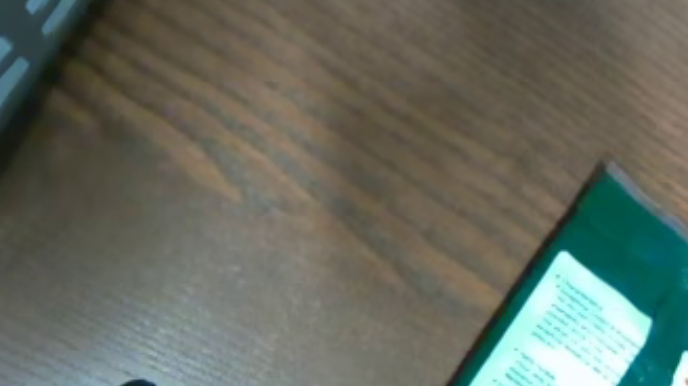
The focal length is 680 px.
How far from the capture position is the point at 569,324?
0.27 m

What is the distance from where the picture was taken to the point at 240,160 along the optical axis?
27.8 cm

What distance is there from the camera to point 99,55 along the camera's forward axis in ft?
0.92

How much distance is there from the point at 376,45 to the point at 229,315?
0.12 metres

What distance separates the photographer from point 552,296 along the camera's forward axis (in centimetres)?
27.1

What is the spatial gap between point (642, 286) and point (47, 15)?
240 mm

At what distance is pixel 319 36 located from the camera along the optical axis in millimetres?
288

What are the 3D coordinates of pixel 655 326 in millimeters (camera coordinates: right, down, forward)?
(132, 57, 272)

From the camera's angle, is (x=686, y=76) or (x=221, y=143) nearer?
(x=221, y=143)

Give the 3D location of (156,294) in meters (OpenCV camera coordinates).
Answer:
(-0.068, 0.038, 0.269)

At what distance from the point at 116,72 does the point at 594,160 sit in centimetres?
20.1

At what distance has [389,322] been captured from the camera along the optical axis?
0.28m

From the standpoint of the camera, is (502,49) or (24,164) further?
(502,49)

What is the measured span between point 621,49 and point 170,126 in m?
0.20

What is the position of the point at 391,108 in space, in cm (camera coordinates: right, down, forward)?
(2.1, -3.6, 28.7)

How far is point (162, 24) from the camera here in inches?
11.13

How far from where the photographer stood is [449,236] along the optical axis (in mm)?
282

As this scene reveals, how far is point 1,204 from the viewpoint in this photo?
269 millimetres

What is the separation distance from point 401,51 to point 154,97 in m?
0.10

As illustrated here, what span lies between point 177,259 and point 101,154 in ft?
0.16
